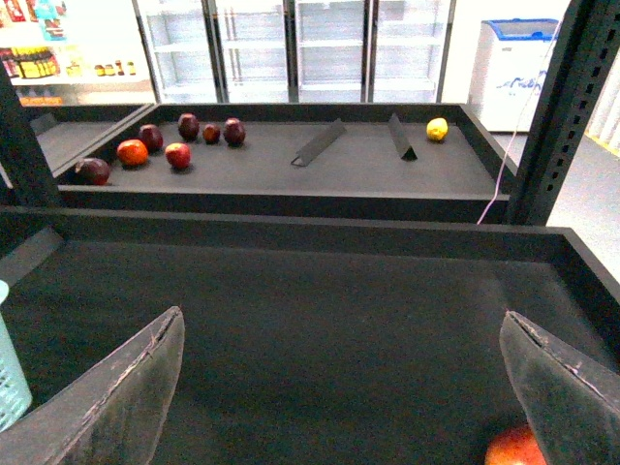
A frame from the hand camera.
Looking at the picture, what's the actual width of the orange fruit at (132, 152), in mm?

87

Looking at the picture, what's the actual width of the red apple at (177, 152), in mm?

69

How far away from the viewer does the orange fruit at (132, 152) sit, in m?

1.145

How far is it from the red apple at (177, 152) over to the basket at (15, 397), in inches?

30.6

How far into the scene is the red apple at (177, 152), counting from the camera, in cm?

111.6

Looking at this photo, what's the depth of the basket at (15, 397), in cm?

48.2

